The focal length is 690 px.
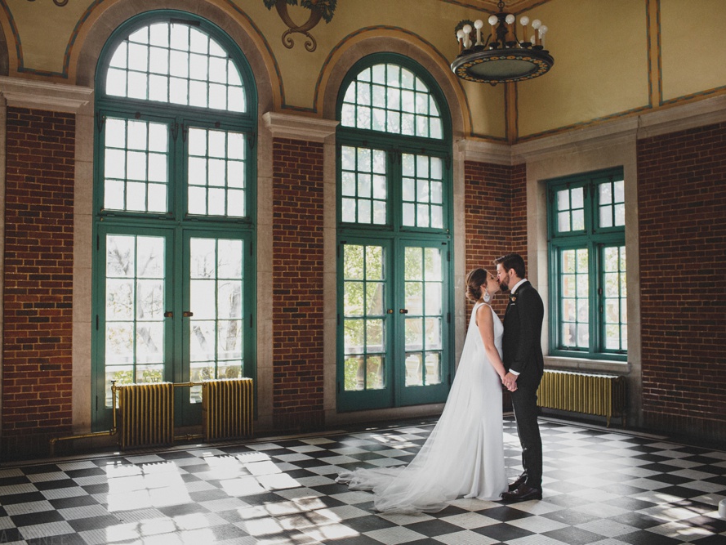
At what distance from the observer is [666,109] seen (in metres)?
7.73

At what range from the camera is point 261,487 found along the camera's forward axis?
214 inches

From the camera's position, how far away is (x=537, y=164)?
30.8 ft

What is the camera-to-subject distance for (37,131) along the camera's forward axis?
6.65 m

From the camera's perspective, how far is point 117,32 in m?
7.12

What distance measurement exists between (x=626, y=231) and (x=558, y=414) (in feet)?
8.14

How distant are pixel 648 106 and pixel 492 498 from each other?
17.1 ft

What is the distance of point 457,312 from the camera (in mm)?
9217

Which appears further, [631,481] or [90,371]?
[90,371]

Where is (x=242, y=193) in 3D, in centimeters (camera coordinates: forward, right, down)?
(780, -137, -90)

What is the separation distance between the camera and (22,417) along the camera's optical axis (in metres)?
6.45

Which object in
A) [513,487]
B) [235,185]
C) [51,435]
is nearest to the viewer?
[513,487]

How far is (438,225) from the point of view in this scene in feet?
30.3

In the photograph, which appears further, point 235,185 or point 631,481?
point 235,185

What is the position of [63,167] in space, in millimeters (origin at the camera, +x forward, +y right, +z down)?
(6743, -2943, -1026)

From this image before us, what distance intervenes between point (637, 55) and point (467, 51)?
259 centimetres

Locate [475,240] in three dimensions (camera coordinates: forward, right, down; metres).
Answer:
(9.44, 1.53, -0.43)

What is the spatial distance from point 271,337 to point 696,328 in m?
4.61

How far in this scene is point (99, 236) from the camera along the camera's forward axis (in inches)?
274

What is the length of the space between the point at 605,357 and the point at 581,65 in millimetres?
3699

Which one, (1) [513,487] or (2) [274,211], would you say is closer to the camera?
(1) [513,487]

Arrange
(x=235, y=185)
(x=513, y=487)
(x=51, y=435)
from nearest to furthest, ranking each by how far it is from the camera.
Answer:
(x=513, y=487) → (x=51, y=435) → (x=235, y=185)

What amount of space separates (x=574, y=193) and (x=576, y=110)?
105cm
